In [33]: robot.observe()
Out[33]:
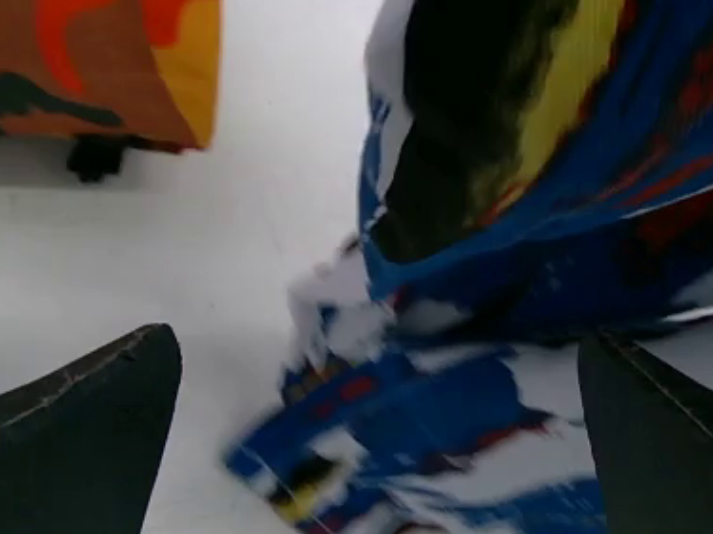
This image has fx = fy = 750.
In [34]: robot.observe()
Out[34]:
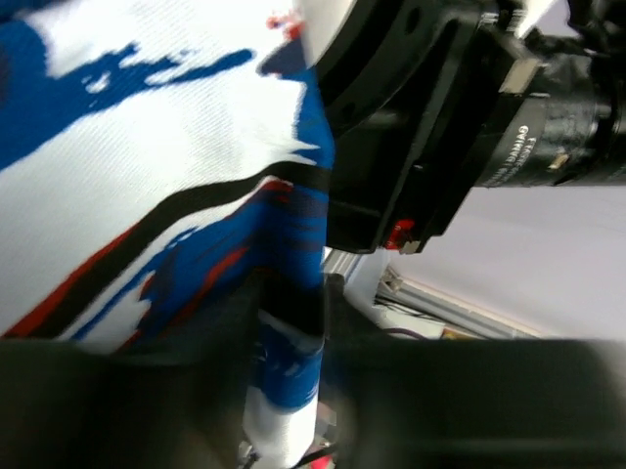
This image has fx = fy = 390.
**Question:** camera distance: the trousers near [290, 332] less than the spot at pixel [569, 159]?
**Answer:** Yes.

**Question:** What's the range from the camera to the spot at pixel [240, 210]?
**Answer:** Roughly 0.113 metres.

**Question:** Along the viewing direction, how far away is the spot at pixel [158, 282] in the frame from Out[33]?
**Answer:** Approximately 0.444 metres.

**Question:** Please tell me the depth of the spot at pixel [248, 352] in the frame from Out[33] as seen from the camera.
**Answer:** 0.456 metres, roughly.

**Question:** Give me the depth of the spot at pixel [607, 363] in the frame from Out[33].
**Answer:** 0.127 metres from the camera.

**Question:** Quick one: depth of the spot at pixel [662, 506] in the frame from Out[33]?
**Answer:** 0.100 metres, roughly.

